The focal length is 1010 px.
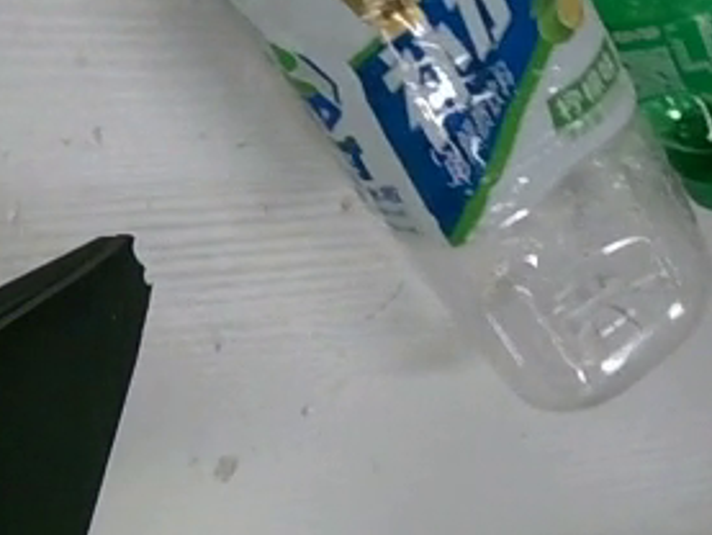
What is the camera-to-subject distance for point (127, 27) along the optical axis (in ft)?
0.771

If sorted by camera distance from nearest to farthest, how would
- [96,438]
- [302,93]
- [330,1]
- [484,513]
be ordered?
[96,438] → [330,1] → [302,93] → [484,513]

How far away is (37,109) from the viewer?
0.236 m

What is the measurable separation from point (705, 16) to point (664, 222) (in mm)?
50

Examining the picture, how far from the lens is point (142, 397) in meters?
0.277

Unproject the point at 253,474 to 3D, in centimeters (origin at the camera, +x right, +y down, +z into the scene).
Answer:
(-2.8, 5.8, 30.1)

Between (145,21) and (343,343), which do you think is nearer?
(145,21)

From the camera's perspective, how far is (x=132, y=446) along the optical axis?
28.2 centimetres

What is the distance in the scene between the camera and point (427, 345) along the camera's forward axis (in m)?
0.304

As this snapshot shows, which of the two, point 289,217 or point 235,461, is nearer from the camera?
point 289,217

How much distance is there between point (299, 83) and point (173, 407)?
11.1 cm

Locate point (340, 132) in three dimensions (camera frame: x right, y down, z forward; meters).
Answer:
(-0.003, -0.028, 0.212)

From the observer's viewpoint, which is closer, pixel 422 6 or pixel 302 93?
pixel 422 6

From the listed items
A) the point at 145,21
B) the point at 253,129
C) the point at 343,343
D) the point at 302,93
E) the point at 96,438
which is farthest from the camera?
the point at 343,343

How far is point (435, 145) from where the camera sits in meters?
0.206

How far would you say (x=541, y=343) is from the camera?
9.62 inches

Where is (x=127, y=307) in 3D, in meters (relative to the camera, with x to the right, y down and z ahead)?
(-0.032, 0.005, 0.151)

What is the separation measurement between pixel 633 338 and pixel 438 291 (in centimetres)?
5.3

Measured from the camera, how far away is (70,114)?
0.239 metres

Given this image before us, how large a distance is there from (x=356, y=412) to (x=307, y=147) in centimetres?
8.5

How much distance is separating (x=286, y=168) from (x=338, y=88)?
6.4cm

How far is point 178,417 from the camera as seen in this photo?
28.4 centimetres

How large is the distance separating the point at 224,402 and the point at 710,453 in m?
0.193
